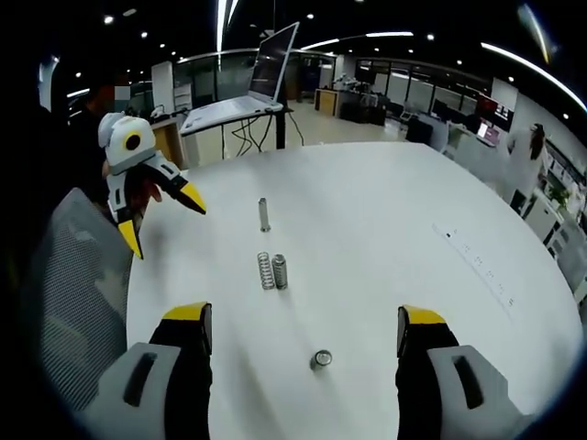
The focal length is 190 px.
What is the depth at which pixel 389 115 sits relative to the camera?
14.266ft

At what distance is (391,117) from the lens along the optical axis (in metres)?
4.33

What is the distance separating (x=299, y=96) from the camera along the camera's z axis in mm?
5070

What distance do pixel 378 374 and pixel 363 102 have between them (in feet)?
17.57

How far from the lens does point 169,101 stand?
4.03 m

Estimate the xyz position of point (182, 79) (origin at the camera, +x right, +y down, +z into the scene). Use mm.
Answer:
(-3504, -4323, 3741)

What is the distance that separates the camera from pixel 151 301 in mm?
200

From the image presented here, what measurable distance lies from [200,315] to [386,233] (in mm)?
312

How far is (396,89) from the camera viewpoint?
4.11m

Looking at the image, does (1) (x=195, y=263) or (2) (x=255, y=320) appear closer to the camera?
(2) (x=255, y=320)

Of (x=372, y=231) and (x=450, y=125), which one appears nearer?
(x=372, y=231)

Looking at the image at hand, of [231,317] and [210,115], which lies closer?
[231,317]

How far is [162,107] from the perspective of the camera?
4044mm

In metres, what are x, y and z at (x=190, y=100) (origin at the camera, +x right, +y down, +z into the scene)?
(-3.302, -3.713, 4.231)

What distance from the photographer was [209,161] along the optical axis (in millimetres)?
2290

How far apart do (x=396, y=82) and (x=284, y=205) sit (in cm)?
612.3

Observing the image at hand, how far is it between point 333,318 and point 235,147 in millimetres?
2995

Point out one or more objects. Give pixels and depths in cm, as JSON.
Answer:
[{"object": "sprung pin", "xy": [280, 271], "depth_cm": 21.5}]
